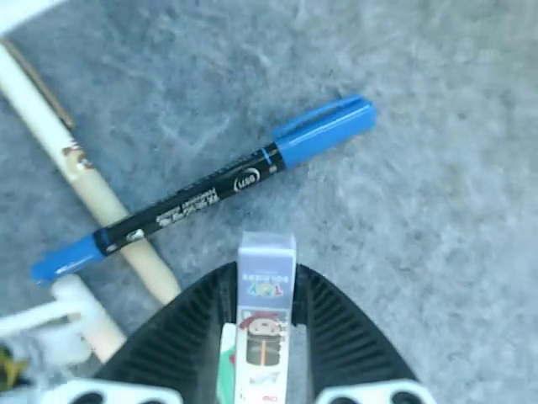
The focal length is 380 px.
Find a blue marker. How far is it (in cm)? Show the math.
Position in the image: (211, 189)
Edges: (31, 272), (372, 103)
Span in the image = √((372 − 31)² + (272 − 103)²) = 381 px
Real span ≈ 15.0 cm
Depth = focal length × real span ÷ span in the image = 380 × 15.0 ÷ 381 = 15.0 cm
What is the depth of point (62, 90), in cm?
15.3
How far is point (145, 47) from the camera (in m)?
0.152
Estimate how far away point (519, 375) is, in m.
0.169
